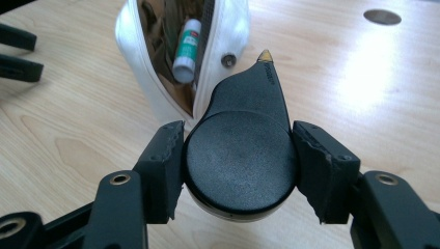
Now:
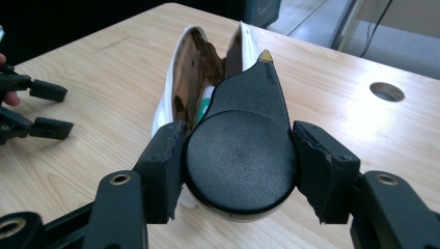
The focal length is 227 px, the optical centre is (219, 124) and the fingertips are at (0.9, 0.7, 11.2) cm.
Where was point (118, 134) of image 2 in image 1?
[95, 75]
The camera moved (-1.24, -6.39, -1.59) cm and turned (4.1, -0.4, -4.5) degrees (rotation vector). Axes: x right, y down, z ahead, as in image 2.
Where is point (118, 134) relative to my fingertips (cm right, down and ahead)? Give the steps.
In image 1: (95, 75)
Lens distortion: small
With the camera's turn undone = (95, 75) rotated by (-4.1, 0.4, 4.5) degrees = (102, 83)
Parallax in y = 83 − 134 = -51 px
Pixels from centre = 83 − 124 = -41 px
Depth = (focal length × move down − pixels from centre × move ahead) ÷ parallax = (227 × (-6.39) − (-41) × (-1.59)) ÷ (-51) = (-1450.53 − 65.19) ÷ (-51) = -1515.72 ÷ (-51) = 29.7 cm
Right of the camera = (x − centre x) × depth ÷ focal length = (118 − 219) × 29.7 ÷ 227 = -13.2 cm
Down from the camera = (y − centre y) × depth ÷ focal length = (134 − 124) × 29.7 ÷ 227 = 1.3 cm
From the fingertips = (right, down, depth) − fingertips = (-13.2, 1.3, 29.7) − (0.9, 0.7, 11.2) = (-14.1, 0.6, 18.5) cm
Would closing now pinch that exact spot? no
